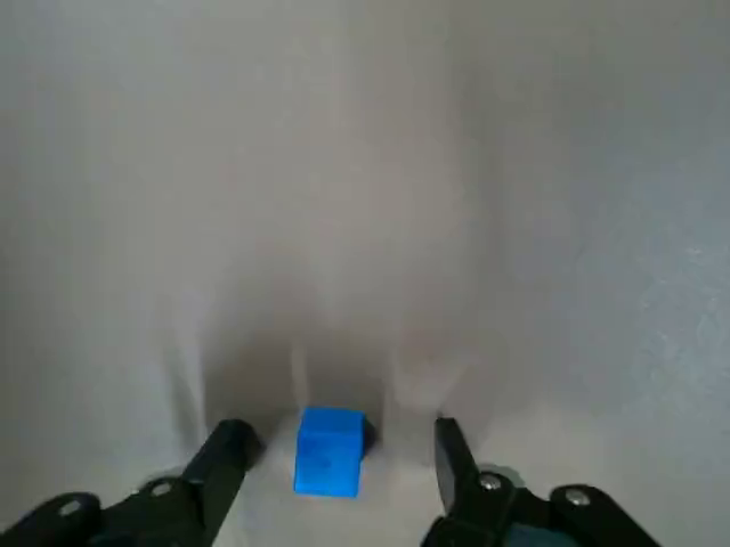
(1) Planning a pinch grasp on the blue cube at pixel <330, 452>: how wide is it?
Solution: ~2.0 centimetres
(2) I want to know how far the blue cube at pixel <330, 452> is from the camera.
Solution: ~13.0 centimetres
